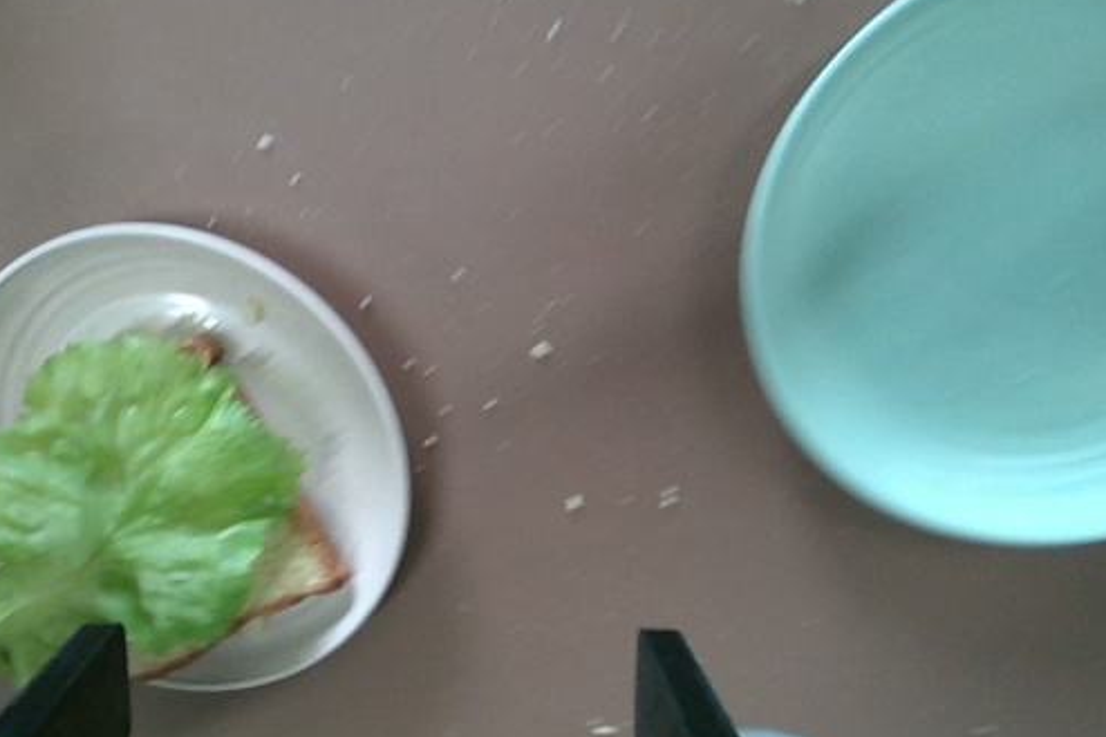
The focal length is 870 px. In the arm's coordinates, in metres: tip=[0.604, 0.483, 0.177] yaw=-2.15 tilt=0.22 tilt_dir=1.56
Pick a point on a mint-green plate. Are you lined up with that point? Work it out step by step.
Mint-green plate: pixel (952, 238)
Spot straight below the gripper: (502, 380)
Gap right in the image ≈ 0.155 m
Gap up in the image ≈ 0.057 m
Image right, in the arm's axes = (cos(yaw), sin(yaw)) = (cos(-2.15), sin(-2.15)) = (-0.547, -0.837)
Image up, in the arm's axes = (-sin(yaw), cos(yaw)) = (0.837, -0.547)
Move = gap right · image right + gap up · image up = 0.155 · (-0.547, -0.837) + 0.057 · (0.837, -0.547) = (-0.037, -0.161) m
Target = tip + move = (0.604, 0.483) + (-0.037, -0.161) = (0.567, 0.322) m
Length of the move = √((-0.037)² + (-0.161)²) = 0.165 m
Lined up (within 0.02 m)? 0.165 ≥ 0.02, so no
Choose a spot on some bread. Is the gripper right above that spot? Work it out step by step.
Bread: pixel (301, 565)
Spot straight below the gripper: (502, 380)
Gap right in the image ≈ -0.078 m
Gap up in the image ≈ -0.074 m
Image right, in the arm's axes = (cos(yaw), sin(yaw)) = (cos(-2.15), sin(-2.15)) = (-0.547, -0.837)
Image up, in the arm's axes = (-sin(yaw), cos(yaw)) = (0.837, -0.547)
Move = gap right · image right + gap up · image up = -0.078 · (-0.547, -0.837) + (-0.074) · (0.837, -0.547) = (-0.019, 0.106) m
Target = tip + move = (0.604, 0.483) + (-0.019, 0.106) = (0.585, 0.589) m
Length of the move = √((-0.019)² + 0.106²) = 0.108 m
Lined up (within 0.02 m)? 0.108 ≥ 0.02, so no
